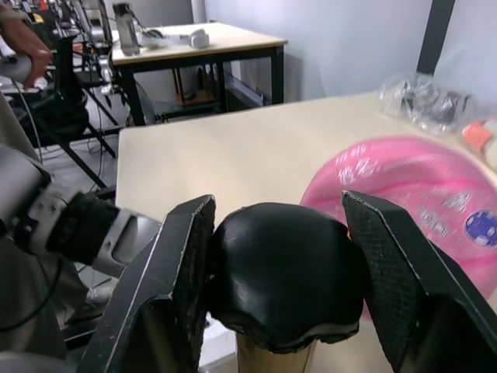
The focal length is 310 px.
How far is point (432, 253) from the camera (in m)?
0.06
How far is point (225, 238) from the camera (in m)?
0.08
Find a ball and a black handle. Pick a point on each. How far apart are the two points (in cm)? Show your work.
Ball: at (411, 186), depth ~ 23.1 cm
Black handle: at (284, 272), depth ~ 7.3 cm
Offset in the image plane ~ 11.8 cm
Depth offset = 23.1 - 7.3 = 15.8 cm
Straight-line distance = sqrt(offset in the image plane**2 + depth offset**2) = sqrt(11.8**2 + 15.8**2) = 19.7 cm
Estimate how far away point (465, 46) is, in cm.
78.7
